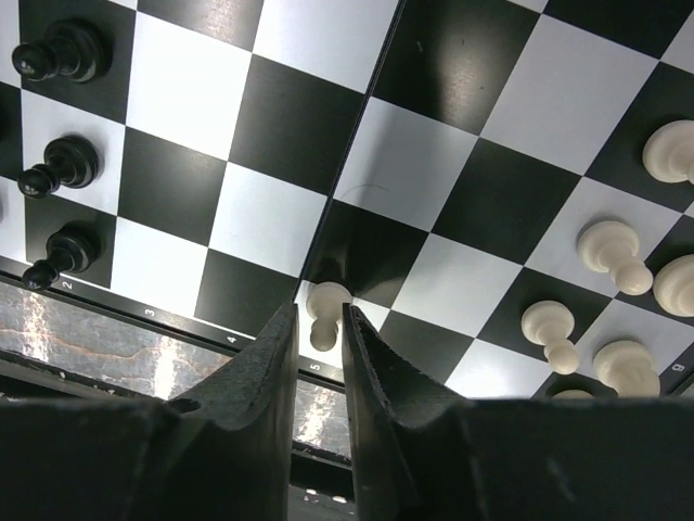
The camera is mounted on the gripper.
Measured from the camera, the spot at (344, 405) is 20.8 centimetres away.
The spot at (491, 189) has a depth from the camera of 13.6 centimetres.
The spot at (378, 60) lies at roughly 12.0 centimetres from the camera.
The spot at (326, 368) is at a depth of 17.7 centimetres.
